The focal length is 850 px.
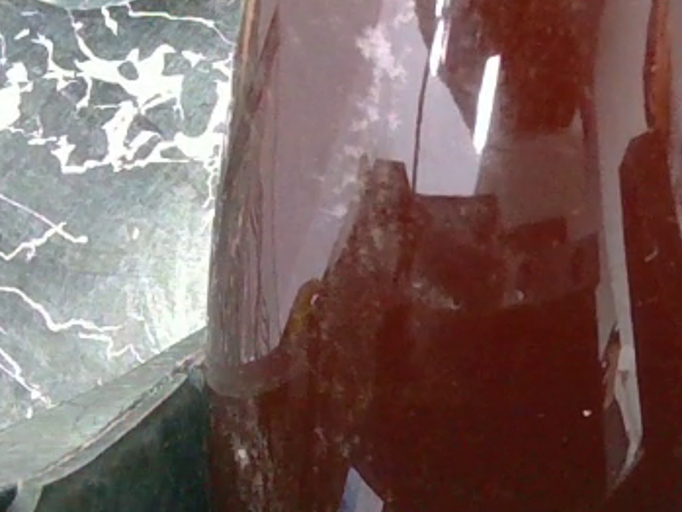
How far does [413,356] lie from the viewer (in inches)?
2.97

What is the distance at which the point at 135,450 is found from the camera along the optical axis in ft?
0.336

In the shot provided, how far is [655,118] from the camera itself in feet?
0.225

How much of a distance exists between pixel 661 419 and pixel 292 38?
49 millimetres

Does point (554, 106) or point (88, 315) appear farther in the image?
point (88, 315)

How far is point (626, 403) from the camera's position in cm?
7.4

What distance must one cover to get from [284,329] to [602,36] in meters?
0.040

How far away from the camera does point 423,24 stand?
70mm

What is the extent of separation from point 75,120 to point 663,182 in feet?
0.832

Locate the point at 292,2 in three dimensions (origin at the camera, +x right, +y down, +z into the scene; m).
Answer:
(-0.004, -0.023, 0.078)

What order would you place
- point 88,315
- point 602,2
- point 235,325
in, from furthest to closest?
point 88,315, point 235,325, point 602,2

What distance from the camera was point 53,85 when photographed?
0.302 metres

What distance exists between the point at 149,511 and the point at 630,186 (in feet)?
0.227

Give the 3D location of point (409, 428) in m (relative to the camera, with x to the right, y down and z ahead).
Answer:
(0.006, 0.016, 0.077)

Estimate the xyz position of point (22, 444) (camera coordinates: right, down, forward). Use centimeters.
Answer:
(-3.3, 2.0, 9.8)

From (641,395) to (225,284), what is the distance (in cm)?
4.4

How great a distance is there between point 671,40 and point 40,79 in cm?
27.1

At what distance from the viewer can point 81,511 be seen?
9.1 cm

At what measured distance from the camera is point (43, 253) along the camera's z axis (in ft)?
0.924

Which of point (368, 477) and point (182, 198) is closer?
point (368, 477)

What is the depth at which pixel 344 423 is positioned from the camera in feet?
0.263

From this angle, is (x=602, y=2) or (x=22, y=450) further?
(x=22, y=450)

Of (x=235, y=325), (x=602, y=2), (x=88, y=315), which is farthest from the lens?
(x=88, y=315)
